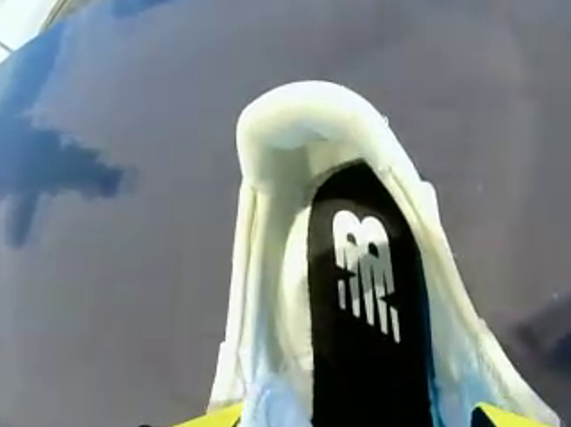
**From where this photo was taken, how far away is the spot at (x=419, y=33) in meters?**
0.237 meters

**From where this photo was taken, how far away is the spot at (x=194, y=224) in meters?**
0.245 meters

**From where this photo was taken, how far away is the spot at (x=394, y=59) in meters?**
0.236 meters

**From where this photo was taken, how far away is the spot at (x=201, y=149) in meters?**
0.260 meters

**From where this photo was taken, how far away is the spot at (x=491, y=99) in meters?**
0.207 meters

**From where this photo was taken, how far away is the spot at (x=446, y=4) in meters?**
0.239 meters

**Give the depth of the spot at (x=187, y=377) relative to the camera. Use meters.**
0.218 meters

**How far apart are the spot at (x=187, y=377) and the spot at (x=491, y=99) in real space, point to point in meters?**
0.261 meters

